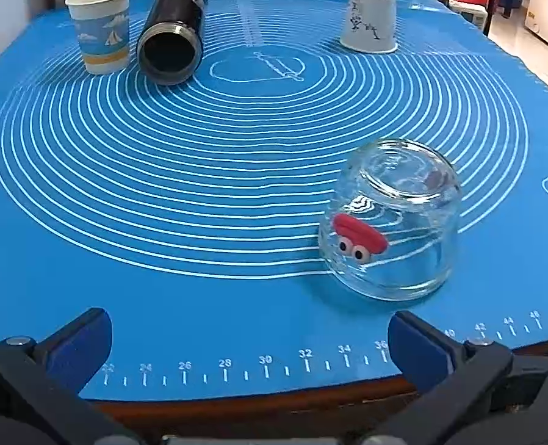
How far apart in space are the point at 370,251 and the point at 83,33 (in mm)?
370

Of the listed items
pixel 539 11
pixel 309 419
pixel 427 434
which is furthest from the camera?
pixel 539 11

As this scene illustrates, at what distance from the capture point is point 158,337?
0.22 m

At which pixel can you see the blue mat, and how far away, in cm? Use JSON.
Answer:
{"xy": [252, 150], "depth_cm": 34.3}

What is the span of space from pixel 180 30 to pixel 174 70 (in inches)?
1.51

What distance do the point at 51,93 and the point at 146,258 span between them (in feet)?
0.88

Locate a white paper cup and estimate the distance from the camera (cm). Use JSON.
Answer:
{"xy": [368, 16], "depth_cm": 46.0}

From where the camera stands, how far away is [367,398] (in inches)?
8.20

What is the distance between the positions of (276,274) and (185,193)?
0.306 ft

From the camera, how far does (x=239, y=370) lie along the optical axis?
21.1 centimetres

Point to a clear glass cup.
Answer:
[391,218]

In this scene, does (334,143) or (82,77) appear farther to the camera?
(82,77)

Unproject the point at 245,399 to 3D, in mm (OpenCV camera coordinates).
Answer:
(-13, 83, 201)

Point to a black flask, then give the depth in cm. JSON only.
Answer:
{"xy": [173, 30], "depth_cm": 38.0}

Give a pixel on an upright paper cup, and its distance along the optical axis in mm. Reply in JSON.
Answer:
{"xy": [100, 28], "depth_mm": 408}

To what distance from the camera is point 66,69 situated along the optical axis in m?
0.47

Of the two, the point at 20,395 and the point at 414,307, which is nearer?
the point at 20,395

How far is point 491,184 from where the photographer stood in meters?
0.32

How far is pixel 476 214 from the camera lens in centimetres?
29.4

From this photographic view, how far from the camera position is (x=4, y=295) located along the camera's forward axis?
235 mm

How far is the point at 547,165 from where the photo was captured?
1.113 feet

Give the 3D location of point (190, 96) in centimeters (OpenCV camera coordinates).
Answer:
(-7.7, -11.6, 40.6)
